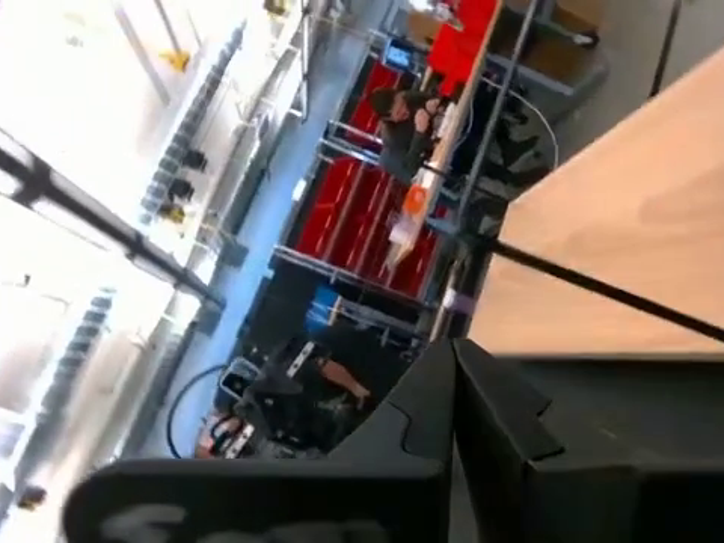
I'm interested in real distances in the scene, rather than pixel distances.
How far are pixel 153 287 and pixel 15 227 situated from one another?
1.264m

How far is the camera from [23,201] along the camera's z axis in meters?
2.122

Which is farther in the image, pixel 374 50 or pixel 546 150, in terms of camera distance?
pixel 374 50

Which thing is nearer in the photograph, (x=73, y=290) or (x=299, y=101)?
(x=73, y=290)

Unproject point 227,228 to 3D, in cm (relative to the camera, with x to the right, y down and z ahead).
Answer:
(-124.5, -40.0, 466.0)

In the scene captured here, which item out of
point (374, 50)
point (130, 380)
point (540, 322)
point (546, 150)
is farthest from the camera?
point (374, 50)

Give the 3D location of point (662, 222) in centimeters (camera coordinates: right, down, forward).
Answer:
(18.3, -3.0, 28.1)

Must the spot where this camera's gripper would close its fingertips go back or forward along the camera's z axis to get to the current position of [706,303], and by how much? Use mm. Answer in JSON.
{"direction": "forward", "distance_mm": 116}

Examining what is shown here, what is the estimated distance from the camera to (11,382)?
3.667 metres

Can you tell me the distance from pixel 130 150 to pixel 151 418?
7.674ft

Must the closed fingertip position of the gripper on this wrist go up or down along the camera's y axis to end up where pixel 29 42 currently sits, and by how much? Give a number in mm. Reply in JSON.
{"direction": "up", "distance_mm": 1256}

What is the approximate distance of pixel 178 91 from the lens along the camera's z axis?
4230 mm

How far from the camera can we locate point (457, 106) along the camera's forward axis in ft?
9.006

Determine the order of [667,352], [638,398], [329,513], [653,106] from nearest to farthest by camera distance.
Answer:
[329,513] < [667,352] < [638,398] < [653,106]

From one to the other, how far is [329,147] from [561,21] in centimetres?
226.6

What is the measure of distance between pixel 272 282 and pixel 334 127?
1602mm

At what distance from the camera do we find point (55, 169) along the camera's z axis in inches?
86.92

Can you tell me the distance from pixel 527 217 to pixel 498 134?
10.602 feet

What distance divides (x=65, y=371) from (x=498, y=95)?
12.123 feet

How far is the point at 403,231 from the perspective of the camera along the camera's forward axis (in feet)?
8.881

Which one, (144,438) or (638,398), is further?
(144,438)

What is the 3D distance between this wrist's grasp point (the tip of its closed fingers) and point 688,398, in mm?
236

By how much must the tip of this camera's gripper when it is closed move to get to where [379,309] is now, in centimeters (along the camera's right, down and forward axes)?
(14.2, 31.8, 416.8)

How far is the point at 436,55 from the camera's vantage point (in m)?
2.827

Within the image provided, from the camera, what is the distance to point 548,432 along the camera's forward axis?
0.203 feet

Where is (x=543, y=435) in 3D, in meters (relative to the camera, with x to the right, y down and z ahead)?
(0.024, 0.021, 0.061)

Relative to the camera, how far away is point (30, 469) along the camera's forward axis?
3811 millimetres
